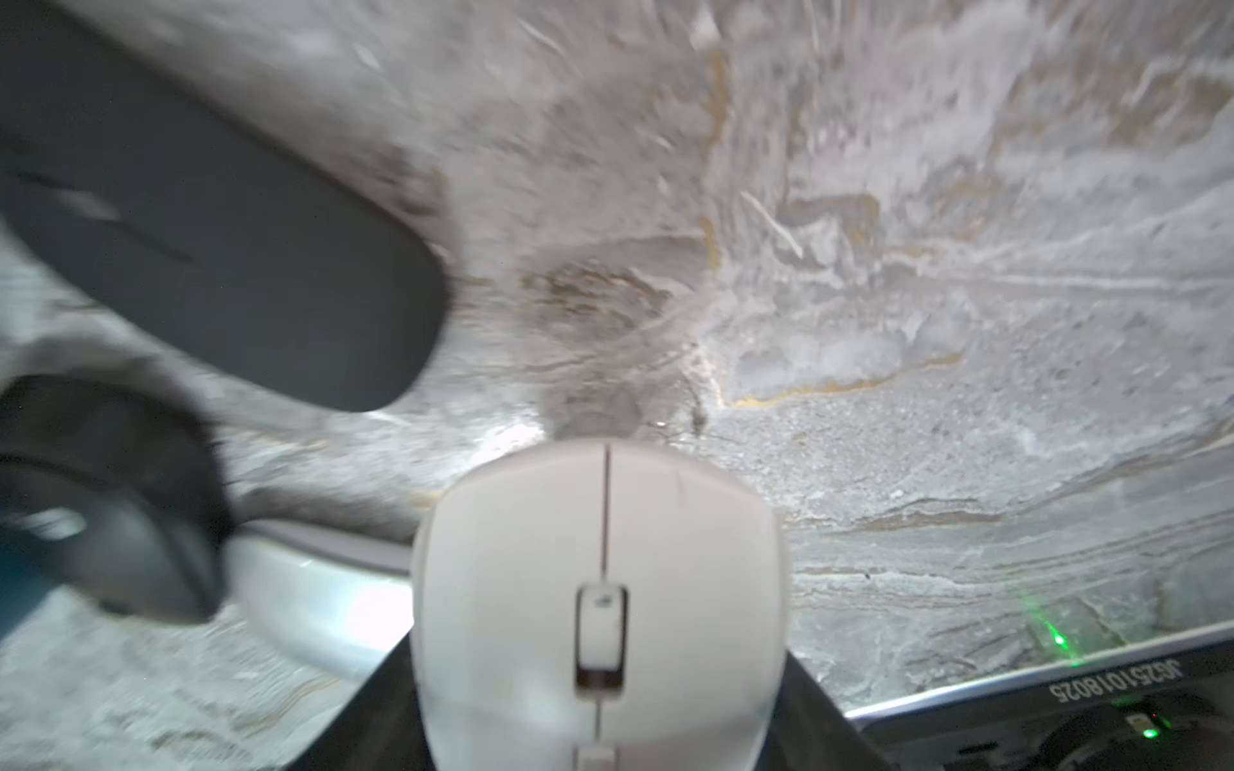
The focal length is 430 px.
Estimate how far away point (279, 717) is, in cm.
20.8
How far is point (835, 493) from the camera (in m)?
0.145
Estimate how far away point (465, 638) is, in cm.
6.6
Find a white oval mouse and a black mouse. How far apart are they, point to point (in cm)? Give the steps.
White oval mouse: pixel (601, 560), depth ≈ 6.3 cm
Black mouse: pixel (186, 223), depth ≈ 9.8 cm
Offset in the image plane ≈ 11.0 cm
Depth offset = 9.8 - 6.3 = 3.5 cm
Distance = √(offset in the image plane² + depth offset²) = √(11.0² + 3.5²) = 11.5 cm
